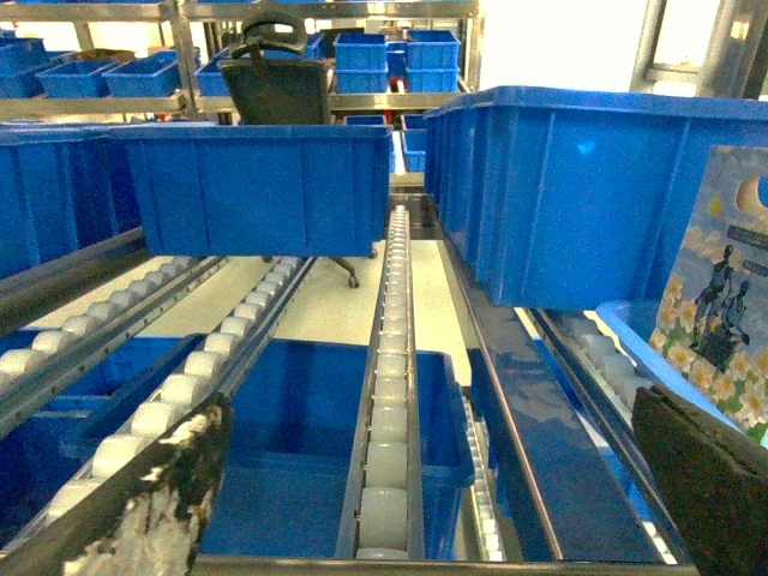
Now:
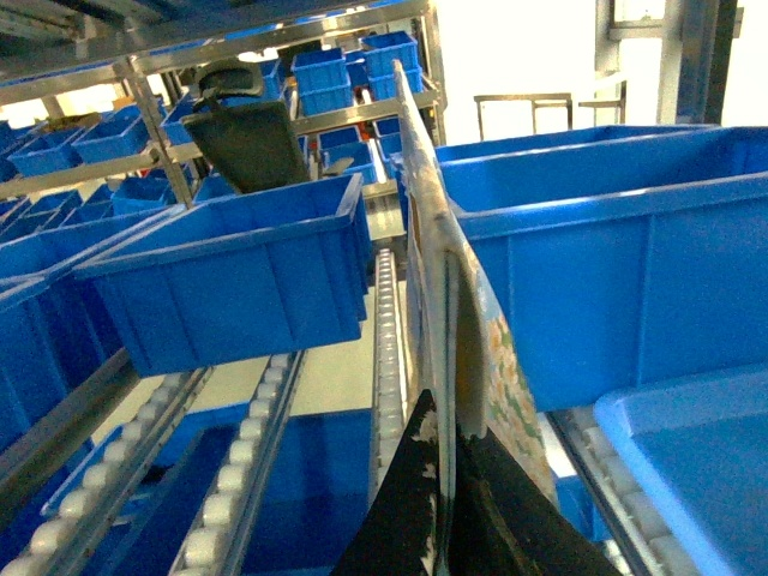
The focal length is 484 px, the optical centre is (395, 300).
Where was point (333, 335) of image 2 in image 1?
[345, 247]
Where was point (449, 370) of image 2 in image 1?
moved
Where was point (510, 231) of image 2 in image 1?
[556, 104]
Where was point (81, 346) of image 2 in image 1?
[98, 209]
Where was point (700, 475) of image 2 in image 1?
hidden
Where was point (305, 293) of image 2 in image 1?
[328, 199]
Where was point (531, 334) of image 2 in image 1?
[553, 220]
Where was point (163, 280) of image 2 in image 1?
[194, 158]
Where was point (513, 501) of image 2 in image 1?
on the gripper
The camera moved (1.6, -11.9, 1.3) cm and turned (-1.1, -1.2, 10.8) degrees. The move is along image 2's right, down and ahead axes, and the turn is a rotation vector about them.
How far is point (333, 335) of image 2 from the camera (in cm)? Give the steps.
Match in image 1: (345, 247)
Lens distortion: small
With the camera's turn undone = (345, 247) rotated by (1.1, 1.2, -10.8) degrees = (345, 247)
Shift in y = 247 - 335 = -88 px
Pixels from centre = 247 - 300 = -53 px
Depth = (focal length * move down - pixels from centre * move ahead) / shift = (484 * (-11.9) - (-53) * 1.3) / (-88) = (-5759.6 - (-68.9)) / (-88) = -5690.7 / (-88) = 64.7 cm
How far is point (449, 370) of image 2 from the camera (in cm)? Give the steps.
Match in image 1: it moved, so can't triangulate
Depth ~ 8.2 cm
